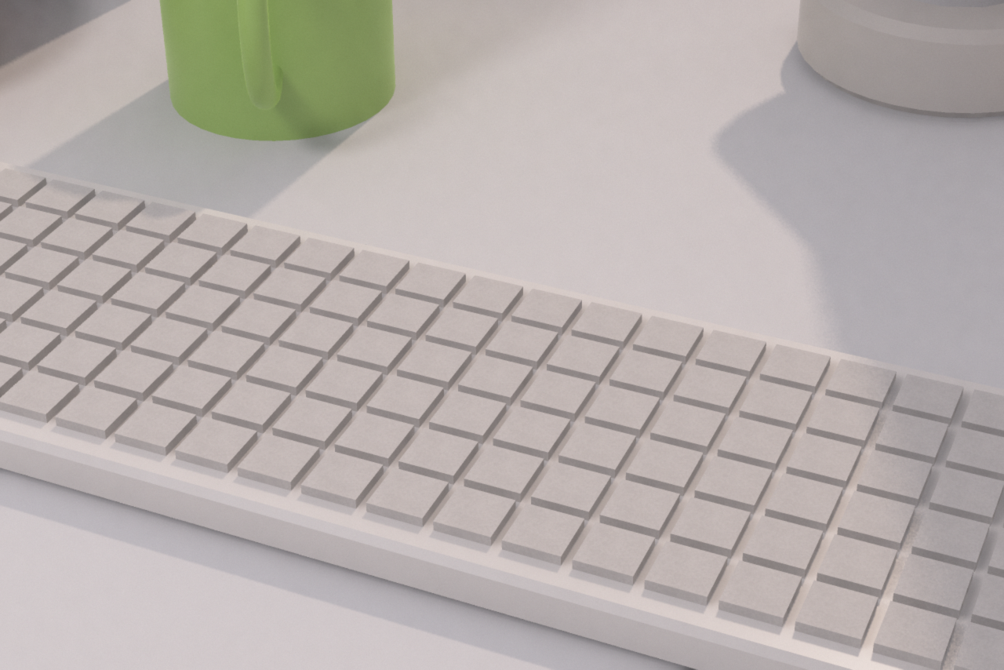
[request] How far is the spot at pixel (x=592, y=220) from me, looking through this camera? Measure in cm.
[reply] Approx. 65.1 centimetres
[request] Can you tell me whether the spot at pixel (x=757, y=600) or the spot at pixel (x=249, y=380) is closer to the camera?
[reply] The spot at pixel (x=757, y=600)
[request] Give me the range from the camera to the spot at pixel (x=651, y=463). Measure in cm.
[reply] Approx. 51.3 centimetres
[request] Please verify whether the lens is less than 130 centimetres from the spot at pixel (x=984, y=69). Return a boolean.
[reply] True
